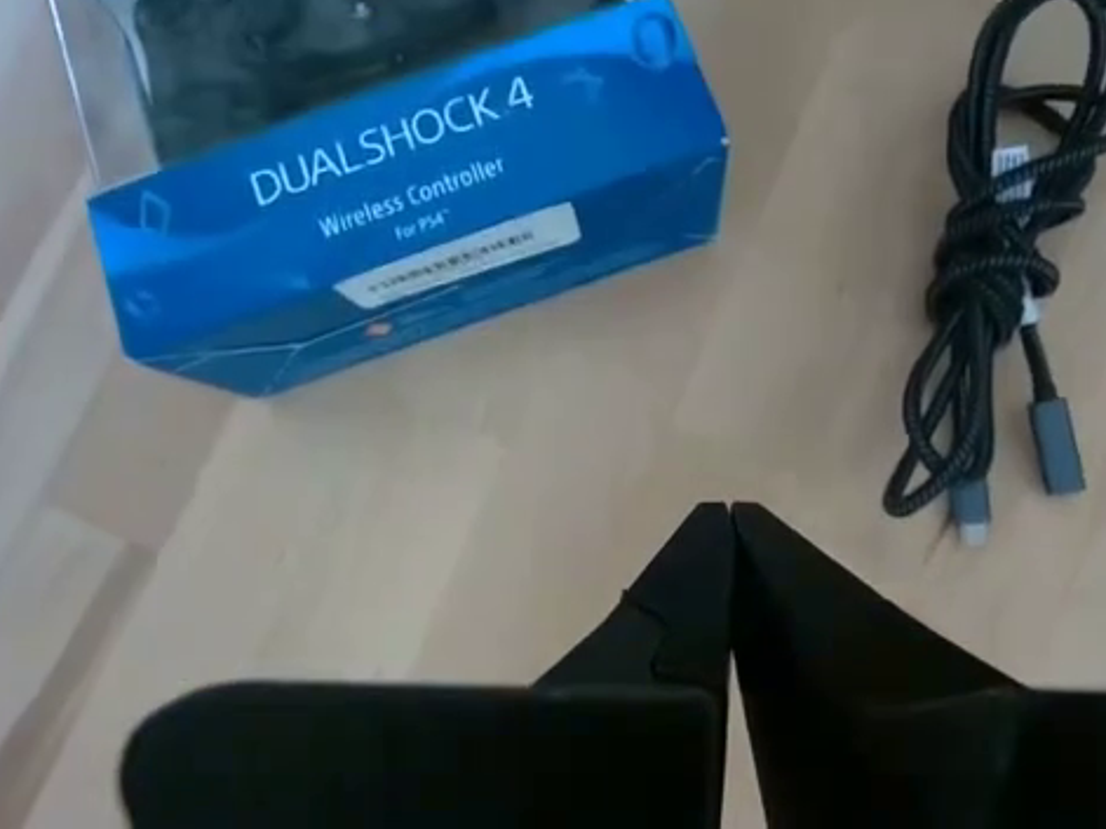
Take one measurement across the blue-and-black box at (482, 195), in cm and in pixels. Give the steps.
Real span ~ 16.9 cm
Edges: (107, 188), (719, 201)
Apparent span = sqrt((719 - 107)**2 + (201 - 188)**2) = 612 px
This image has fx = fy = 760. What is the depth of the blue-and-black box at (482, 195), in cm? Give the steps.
Depth = focal length * real span / apparent span = 760 * 16.9 / 612 = 21.0 cm
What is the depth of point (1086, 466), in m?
0.251
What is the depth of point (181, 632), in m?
0.246
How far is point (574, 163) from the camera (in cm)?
19.9
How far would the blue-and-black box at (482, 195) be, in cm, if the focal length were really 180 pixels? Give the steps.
Depth = focal length * real span / apparent span = 180 * 16.9 / 612 = 5.0 cm
